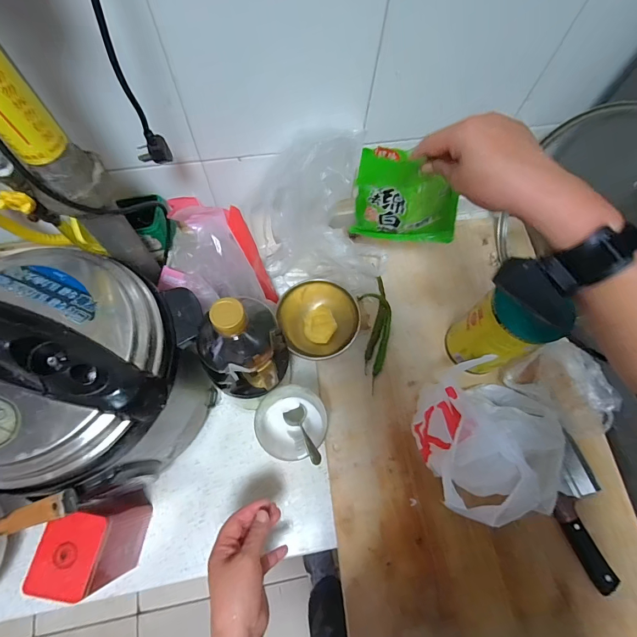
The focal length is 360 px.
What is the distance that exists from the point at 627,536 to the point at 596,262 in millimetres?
507

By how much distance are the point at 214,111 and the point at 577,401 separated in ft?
2.32

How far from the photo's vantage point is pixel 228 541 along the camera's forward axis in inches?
16.26

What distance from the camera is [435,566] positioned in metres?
0.51

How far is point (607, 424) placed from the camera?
1.890ft

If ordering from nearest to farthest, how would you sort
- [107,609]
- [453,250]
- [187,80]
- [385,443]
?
[187,80]
[385,443]
[453,250]
[107,609]

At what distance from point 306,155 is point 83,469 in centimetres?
43.2

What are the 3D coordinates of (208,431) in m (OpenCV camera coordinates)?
(-0.179, 0.185, 0.592)

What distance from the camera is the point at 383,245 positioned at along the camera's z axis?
68.2cm

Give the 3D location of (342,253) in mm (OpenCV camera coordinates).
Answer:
(40, -108, 610)

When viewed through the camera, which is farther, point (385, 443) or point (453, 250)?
point (453, 250)

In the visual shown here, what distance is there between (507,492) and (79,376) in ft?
1.60

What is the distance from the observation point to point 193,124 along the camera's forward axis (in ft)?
1.61

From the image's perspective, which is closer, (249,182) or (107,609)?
(249,182)

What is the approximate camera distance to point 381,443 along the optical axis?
571 millimetres

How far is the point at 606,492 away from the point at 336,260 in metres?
0.55

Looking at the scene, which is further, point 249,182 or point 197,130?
point 249,182

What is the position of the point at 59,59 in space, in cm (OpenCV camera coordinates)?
(-28.1, -28.1, 39.3)

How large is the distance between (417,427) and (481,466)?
4.19 inches

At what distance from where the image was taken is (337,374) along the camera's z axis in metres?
0.60

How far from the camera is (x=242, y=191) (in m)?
0.62

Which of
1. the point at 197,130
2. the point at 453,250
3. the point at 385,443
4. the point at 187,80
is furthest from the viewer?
the point at 453,250

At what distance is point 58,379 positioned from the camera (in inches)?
13.29
